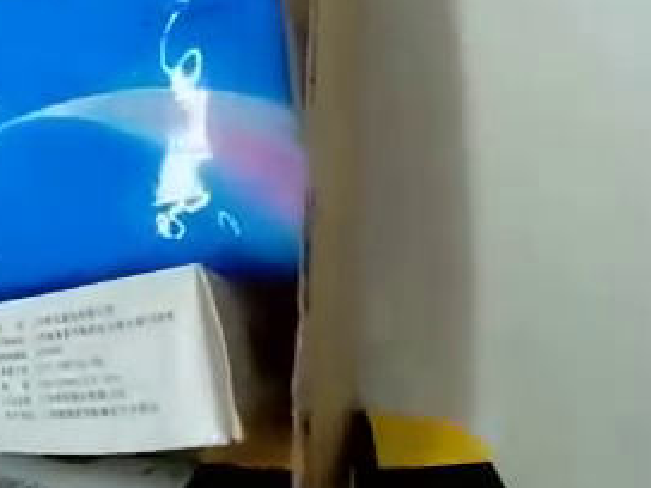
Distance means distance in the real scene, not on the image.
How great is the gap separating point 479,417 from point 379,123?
89mm

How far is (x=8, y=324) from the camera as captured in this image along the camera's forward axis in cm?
7.8

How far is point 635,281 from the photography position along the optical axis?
4.91 inches

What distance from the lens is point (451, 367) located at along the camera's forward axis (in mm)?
130

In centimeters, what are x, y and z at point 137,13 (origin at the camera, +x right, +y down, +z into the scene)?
(-4.0, -4.8, 9.4)

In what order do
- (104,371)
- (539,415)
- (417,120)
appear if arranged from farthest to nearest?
(417,120) > (539,415) > (104,371)

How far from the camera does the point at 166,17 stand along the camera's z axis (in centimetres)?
9.2

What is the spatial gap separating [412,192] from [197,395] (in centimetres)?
9.1

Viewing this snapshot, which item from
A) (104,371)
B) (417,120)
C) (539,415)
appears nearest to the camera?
(104,371)

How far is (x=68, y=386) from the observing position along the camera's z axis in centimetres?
7.4

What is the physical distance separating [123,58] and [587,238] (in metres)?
0.127

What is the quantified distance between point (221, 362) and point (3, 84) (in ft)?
0.268

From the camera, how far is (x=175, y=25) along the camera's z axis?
0.300 feet

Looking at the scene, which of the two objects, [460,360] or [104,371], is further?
[460,360]

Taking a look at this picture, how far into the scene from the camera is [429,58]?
0.149 meters

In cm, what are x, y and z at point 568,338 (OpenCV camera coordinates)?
(6.6, 2.7, 12.5)

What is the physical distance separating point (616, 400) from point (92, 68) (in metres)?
0.154

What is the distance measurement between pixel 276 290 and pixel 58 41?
0.241ft

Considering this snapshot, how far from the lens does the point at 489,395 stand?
126 mm

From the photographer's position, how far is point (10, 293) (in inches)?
3.52

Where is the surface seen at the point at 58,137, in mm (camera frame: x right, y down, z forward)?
(-54, -20, 90)

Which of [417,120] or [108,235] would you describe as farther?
[417,120]
